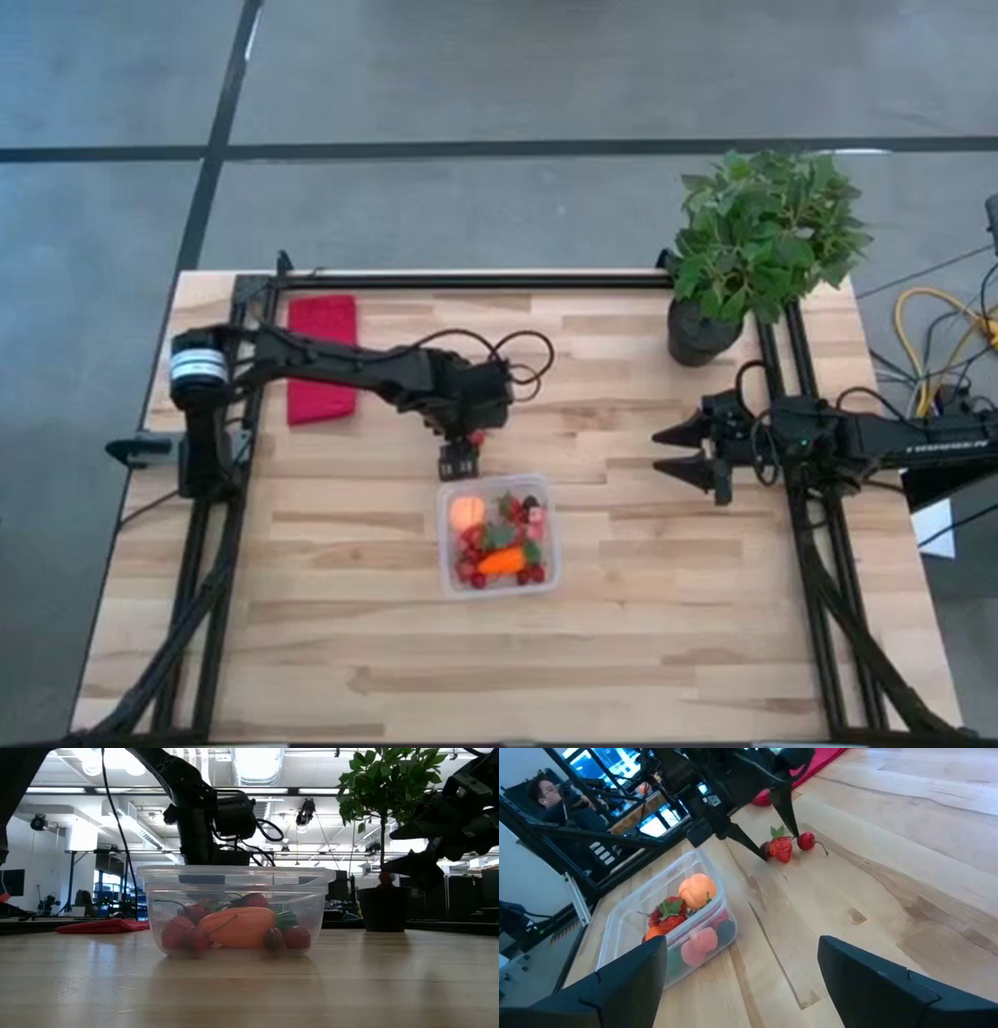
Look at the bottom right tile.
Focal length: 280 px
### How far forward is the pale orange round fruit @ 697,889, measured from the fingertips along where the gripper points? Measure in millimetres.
256 millimetres.

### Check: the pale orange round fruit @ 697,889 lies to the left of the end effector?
Yep.

